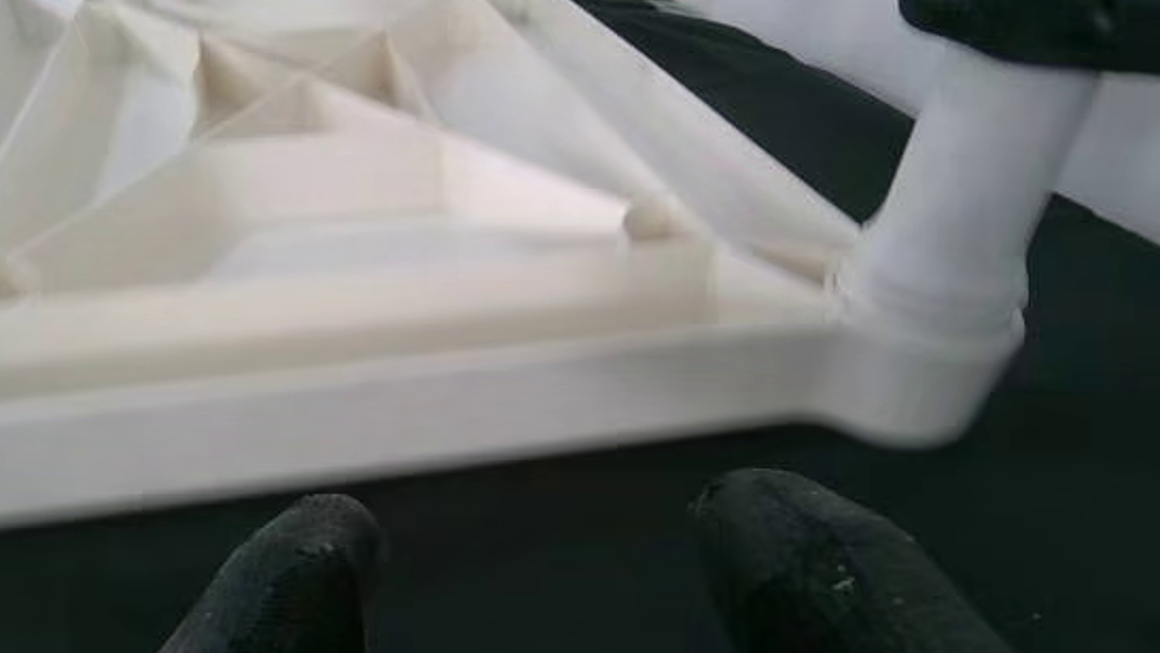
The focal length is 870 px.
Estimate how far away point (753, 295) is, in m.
0.256
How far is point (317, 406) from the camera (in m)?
0.215
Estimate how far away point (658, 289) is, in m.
0.256
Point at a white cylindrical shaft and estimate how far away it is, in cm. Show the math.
Location: (936, 268)
Endpoints: (918, 334), (1006, 64)
Span in the image = sqrt((1006 - 918)**2 + (334 - 64)**2) = 284 px
Actual span ~ 6.9 cm
Distance = focal length * actual span / span in the image = 870 * 6.9 / 284 = 21.1 cm
